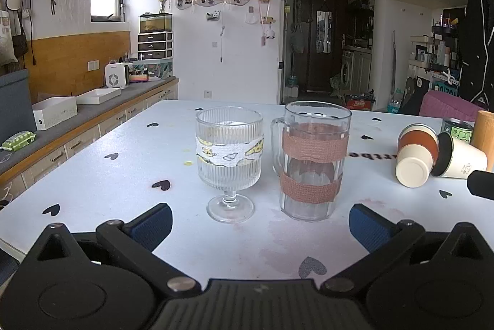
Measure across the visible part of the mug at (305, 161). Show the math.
True size ≈ 14.0 cm
Opposite edges: (298, 219), (313, 101)
Apparent size = √((313 - 298)² + (219 - 101)²) = 119 px
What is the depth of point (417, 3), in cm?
196.0
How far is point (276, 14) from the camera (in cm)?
239.2
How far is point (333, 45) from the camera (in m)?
4.301
